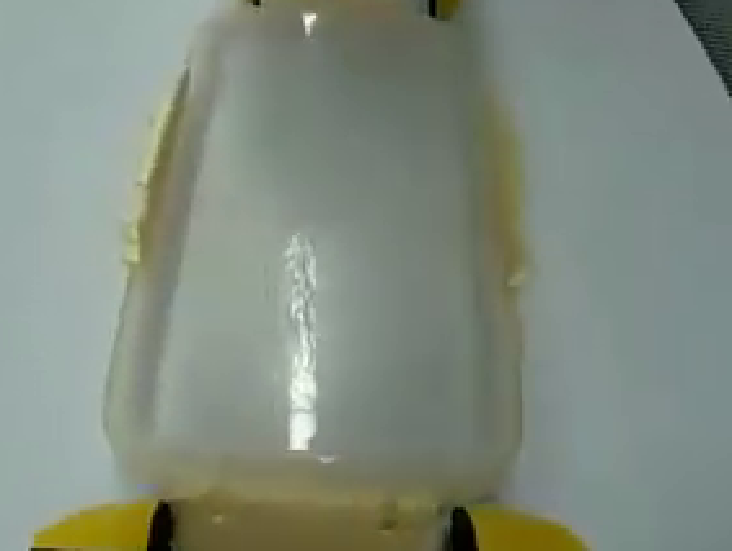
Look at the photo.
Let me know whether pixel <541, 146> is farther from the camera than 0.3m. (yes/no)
No.
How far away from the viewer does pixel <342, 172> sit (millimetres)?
176mm.
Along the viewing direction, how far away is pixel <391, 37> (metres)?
0.206m.
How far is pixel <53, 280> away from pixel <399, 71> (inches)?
5.7in.
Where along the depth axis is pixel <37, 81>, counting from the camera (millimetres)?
188mm.
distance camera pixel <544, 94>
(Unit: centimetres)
20.1cm.
